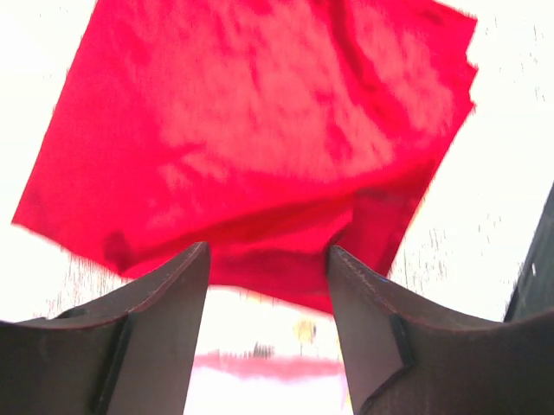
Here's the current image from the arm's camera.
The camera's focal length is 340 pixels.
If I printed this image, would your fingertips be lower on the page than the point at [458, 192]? Yes.
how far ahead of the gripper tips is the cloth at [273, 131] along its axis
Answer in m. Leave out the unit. 0.101
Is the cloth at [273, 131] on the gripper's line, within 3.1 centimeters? Yes.
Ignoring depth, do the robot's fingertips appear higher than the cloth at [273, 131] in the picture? No.
